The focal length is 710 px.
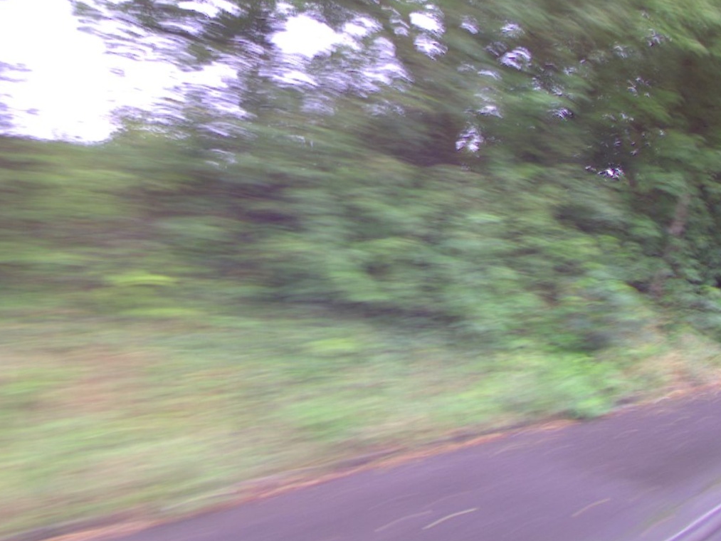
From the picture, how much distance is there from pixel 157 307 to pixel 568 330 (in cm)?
456

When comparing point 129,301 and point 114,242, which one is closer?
point 129,301

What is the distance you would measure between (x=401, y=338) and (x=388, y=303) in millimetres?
312

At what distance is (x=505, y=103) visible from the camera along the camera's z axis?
7.83 m

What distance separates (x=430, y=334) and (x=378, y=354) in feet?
2.86

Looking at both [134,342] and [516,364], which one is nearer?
[134,342]

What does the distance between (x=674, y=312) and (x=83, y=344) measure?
8.99m

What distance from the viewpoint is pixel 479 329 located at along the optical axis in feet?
21.9

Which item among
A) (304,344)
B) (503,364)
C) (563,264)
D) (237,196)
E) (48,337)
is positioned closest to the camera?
(48,337)

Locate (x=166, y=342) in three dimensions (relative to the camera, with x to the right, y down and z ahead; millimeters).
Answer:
(-1394, 494, 4967)

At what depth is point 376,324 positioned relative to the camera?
6362 mm

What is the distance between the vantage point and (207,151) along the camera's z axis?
684 centimetres

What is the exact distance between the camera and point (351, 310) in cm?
646

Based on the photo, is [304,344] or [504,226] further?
[504,226]

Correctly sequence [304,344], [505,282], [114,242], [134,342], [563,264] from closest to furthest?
[134,342] < [114,242] < [304,344] < [505,282] < [563,264]

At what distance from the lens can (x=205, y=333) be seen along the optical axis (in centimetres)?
528

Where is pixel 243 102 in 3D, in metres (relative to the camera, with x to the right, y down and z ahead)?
(-1.13, -1.56, 6.72)

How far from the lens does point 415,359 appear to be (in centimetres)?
633

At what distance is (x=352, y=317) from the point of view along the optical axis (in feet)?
20.8

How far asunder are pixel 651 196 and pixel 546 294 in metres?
3.97

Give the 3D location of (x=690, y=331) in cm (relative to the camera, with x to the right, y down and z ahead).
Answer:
(413, 73, 938)

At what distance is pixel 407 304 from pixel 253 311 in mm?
1463

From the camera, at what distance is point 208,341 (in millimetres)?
5152
